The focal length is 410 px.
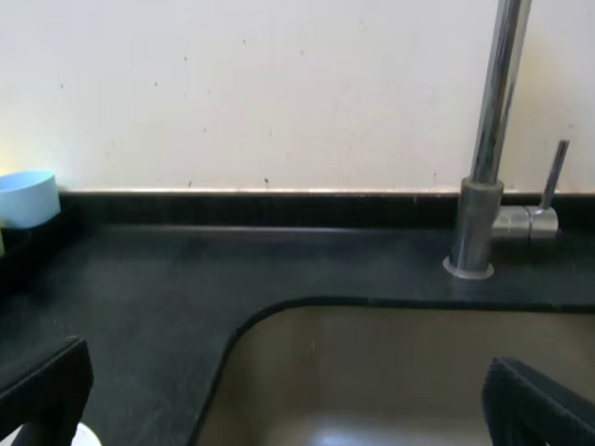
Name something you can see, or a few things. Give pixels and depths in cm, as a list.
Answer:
- faucet [491, 148]: 36.6 cm

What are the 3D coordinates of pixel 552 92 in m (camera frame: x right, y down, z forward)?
(0.279, -0.144, 0.451)

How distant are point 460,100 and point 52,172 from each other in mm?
508

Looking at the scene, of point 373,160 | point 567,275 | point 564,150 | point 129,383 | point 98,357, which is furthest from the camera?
point 373,160

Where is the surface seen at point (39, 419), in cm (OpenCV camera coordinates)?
(-5.0, 3.8, 7.7)

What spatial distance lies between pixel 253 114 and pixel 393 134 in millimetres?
163

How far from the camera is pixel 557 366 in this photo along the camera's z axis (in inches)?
15.36

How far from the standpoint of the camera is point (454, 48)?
0.431m

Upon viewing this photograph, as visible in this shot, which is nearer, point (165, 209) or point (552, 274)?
point (552, 274)

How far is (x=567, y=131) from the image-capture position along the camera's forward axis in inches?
18.37

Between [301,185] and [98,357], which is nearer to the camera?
[98,357]

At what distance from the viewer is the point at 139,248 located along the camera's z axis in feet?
1.580

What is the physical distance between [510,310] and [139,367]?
0.326 m

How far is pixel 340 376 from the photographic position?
1.354ft

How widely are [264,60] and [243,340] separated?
298 millimetres

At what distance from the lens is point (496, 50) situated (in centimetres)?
33.5

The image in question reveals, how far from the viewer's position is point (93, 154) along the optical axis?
50.7 cm

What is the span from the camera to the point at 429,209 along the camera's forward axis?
19.05 inches
